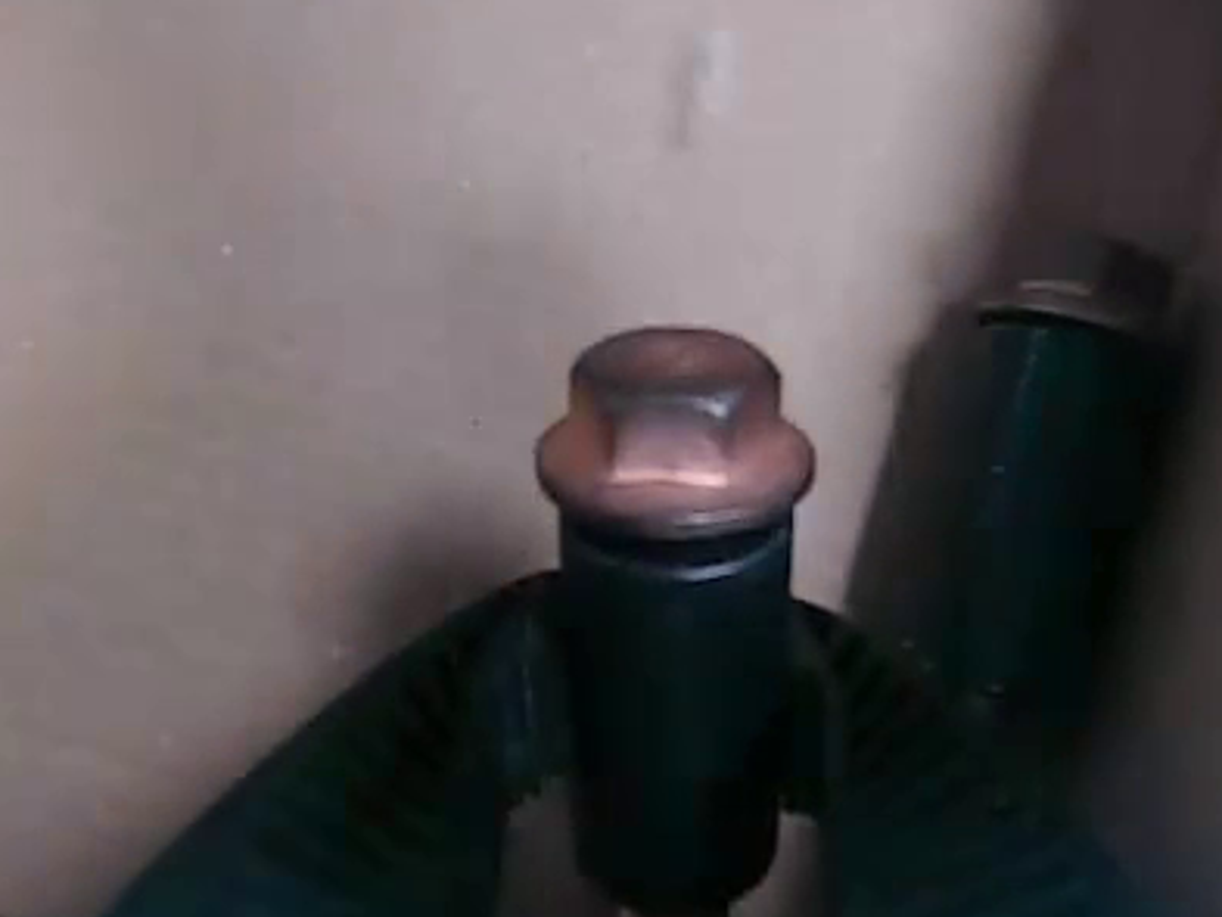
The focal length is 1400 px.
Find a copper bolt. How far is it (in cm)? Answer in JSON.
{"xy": [676, 446], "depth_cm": 11.0}
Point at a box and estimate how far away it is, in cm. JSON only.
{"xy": [399, 38], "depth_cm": 16.1}
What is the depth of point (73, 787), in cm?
14.7
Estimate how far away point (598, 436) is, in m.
0.112
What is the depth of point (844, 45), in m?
0.157
